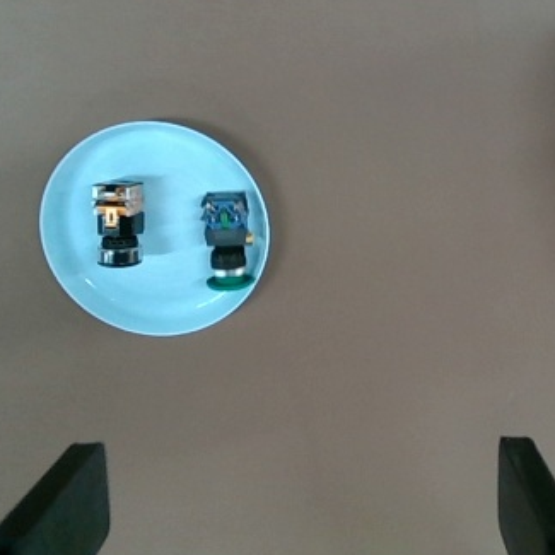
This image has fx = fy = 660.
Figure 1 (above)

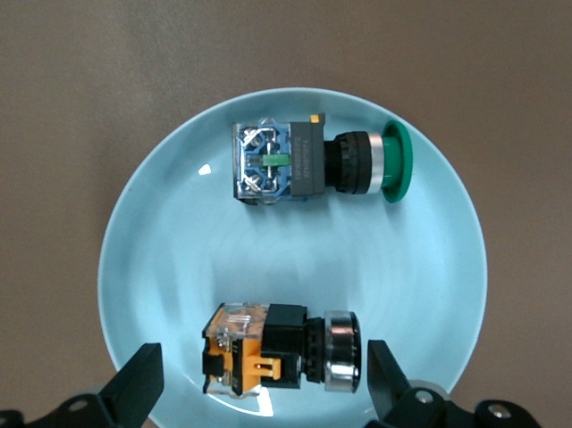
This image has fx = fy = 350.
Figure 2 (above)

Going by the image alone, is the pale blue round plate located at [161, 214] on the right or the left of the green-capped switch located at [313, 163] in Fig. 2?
left
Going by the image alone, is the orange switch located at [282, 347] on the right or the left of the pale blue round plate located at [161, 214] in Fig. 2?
right
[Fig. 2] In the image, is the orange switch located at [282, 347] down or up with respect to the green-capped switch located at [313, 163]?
down
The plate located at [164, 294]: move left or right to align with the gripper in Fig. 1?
right
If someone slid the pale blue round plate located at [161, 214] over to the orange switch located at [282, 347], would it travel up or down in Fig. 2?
down
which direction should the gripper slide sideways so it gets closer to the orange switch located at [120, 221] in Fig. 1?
left
